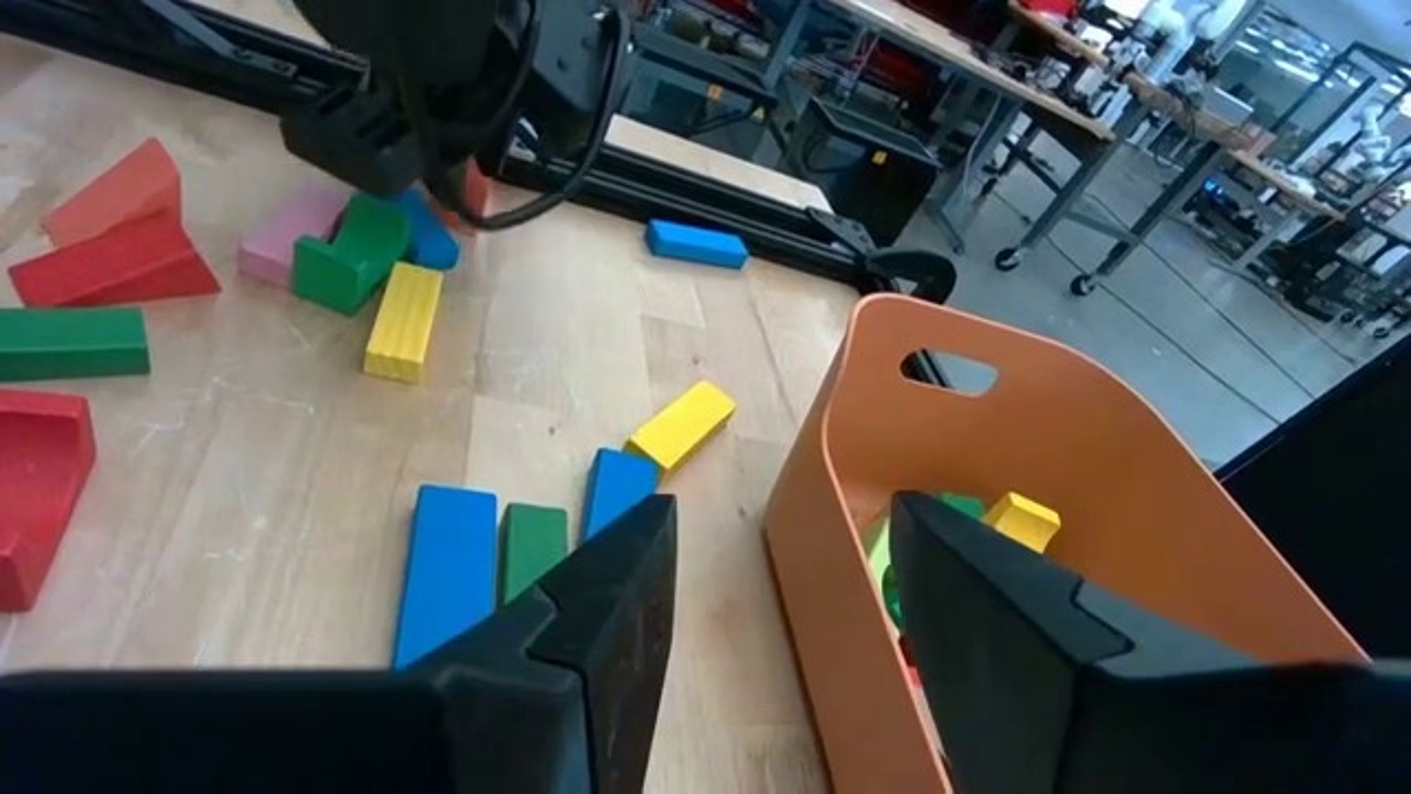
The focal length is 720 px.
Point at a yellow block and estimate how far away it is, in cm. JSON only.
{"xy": [400, 342], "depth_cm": 31.4}
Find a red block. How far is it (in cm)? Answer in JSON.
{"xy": [47, 422], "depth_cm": 21.7}
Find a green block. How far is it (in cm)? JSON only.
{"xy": [60, 342], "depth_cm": 24.8}
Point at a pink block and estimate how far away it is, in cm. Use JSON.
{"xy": [305, 217], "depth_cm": 34.6}
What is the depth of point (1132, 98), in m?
3.00
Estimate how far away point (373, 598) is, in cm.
24.5
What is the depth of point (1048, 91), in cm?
307.1
